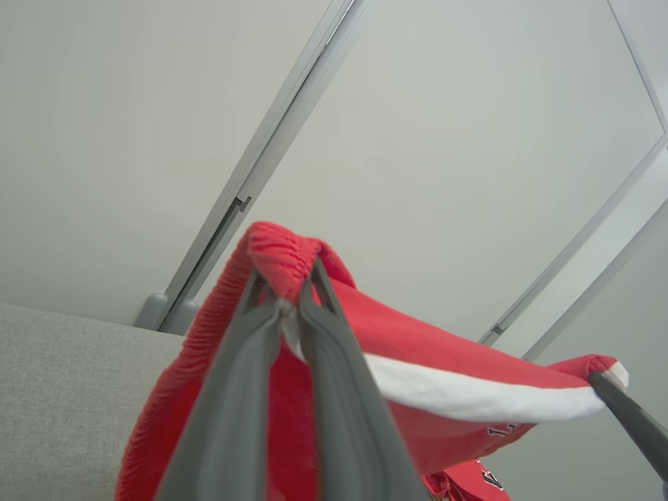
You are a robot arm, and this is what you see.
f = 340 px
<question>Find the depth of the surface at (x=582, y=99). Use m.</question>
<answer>Close to 0.866 meters.</answer>
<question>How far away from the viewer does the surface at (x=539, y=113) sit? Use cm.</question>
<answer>About 83.4 centimeters.</answer>
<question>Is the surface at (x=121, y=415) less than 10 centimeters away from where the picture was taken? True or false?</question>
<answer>false</answer>
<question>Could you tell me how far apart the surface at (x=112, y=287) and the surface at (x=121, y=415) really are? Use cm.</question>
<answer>Around 39.7 centimeters.</answer>
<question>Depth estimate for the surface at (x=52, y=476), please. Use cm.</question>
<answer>It's 21.0 centimeters away.</answer>
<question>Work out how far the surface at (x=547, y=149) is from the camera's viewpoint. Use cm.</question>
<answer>Looks like 90.9 centimeters.</answer>
